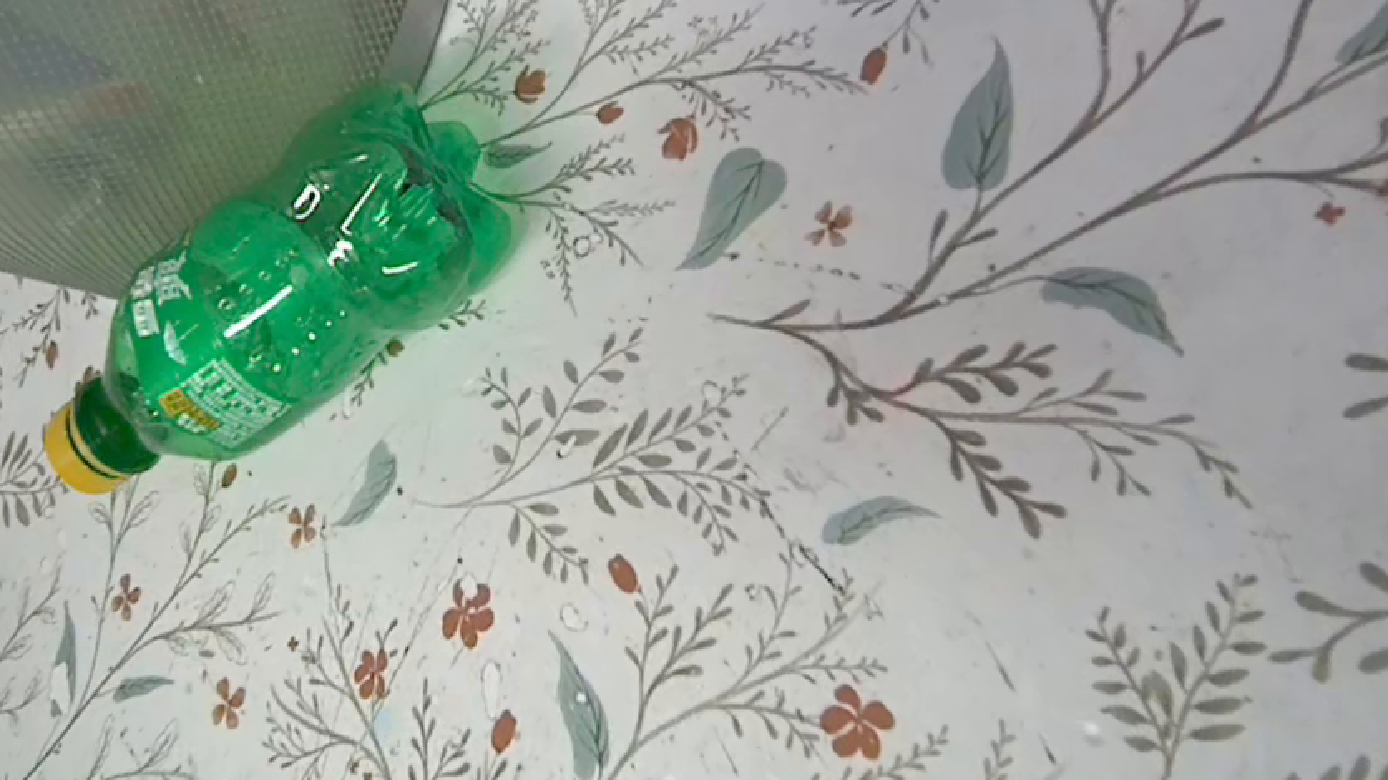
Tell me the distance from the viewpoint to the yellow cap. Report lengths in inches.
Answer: Approx. 13.5 in.
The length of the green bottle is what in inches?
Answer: Approx. 6.4 in.
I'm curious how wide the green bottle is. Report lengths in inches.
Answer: Approx. 2.2 in.
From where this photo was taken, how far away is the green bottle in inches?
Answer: Approx. 11.4 in.
